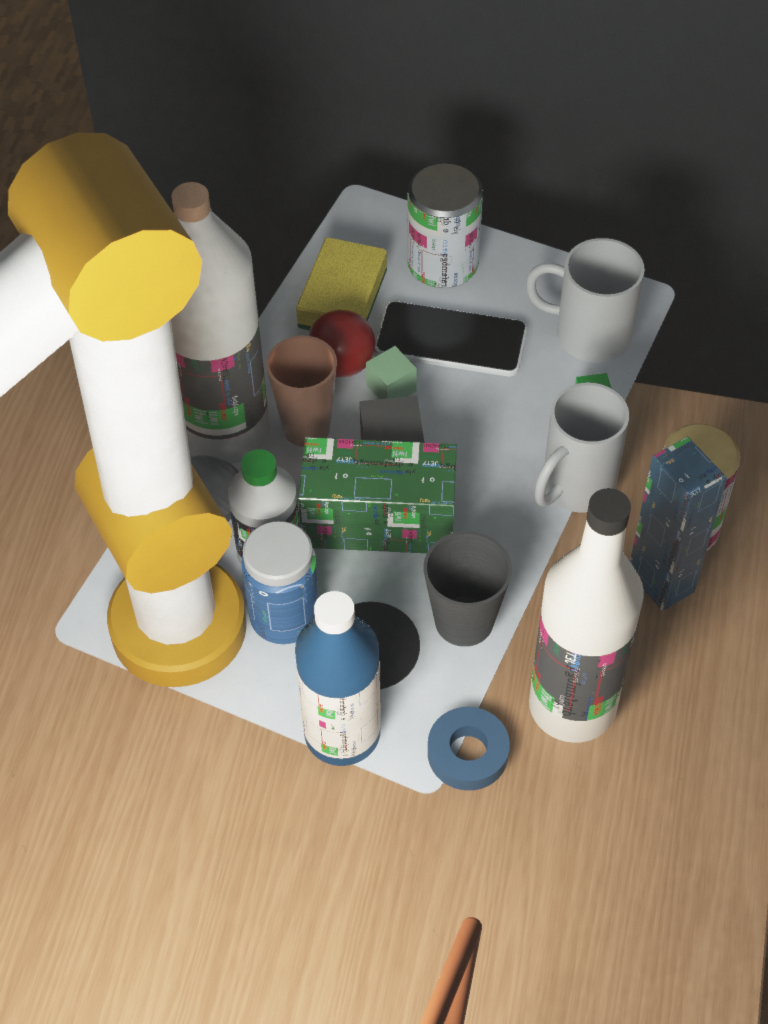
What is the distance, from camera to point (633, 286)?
1546mm

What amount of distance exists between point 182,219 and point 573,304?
42.5 cm

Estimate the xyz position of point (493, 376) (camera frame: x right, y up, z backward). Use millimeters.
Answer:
(108, 134, -1611)

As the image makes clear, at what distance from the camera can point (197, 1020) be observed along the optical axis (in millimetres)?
1257

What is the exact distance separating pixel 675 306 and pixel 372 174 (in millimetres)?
403

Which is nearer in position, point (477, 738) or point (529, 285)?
point (477, 738)

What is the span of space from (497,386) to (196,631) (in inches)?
16.10

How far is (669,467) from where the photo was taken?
1328mm

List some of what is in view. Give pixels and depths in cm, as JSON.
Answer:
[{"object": "phone", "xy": [452, 338], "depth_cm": 162.8}, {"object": "ball", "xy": [346, 339], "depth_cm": 156.0}]

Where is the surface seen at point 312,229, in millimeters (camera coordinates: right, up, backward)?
(-88, 348, -2009)

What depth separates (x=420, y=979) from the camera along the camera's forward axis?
1.273 metres

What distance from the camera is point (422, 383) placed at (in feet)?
5.271

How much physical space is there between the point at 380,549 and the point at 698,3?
0.640 metres

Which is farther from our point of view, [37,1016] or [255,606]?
[255,606]

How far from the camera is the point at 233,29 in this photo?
69.95 inches

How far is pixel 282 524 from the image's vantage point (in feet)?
4.522

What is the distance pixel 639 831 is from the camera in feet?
4.401

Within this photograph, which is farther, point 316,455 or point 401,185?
point 401,185
